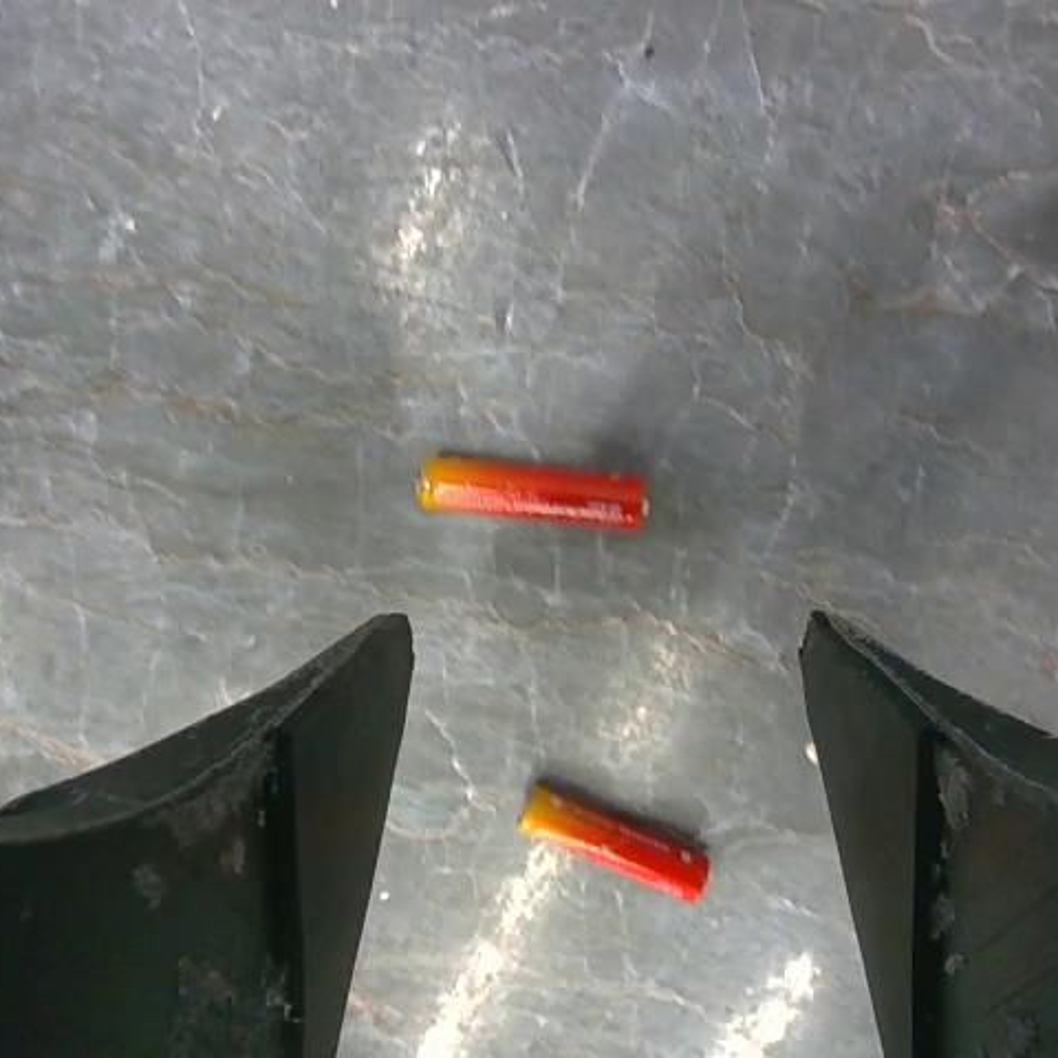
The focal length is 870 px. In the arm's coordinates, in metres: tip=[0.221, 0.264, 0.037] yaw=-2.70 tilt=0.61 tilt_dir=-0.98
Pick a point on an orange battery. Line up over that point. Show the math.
Orange battery: pixel (591, 832)
Spot straight below the gripper: (616, 584)
Offset right in the picture ≈ -0.005 m
Offset up in the picture ≈ -0.055 m
Picture right, in the arm's axes = (cos(yaw), sin(yaw)) = (cos(-2.70), sin(-2.70)) = (-0.904, -0.427)
Picture up, in the arm's axes = (-sin(yaw), cos(yaw)) = (0.427, -0.904)
Move = offset right × picture right + offset up × picture up = -0.005 × (-0.904, -0.427) + (-0.055) × (0.427, -0.904) = (-0.019, 0.052) m
Target = tip + move = (0.221, 0.264) + (-0.019, 0.052) = (0.202, 0.316) m
Length of the move = √((-0.019)² + 0.052²) = 0.055 m
Lined up already (within 0.02 m)? 0.055 ≥ 0.02, so no
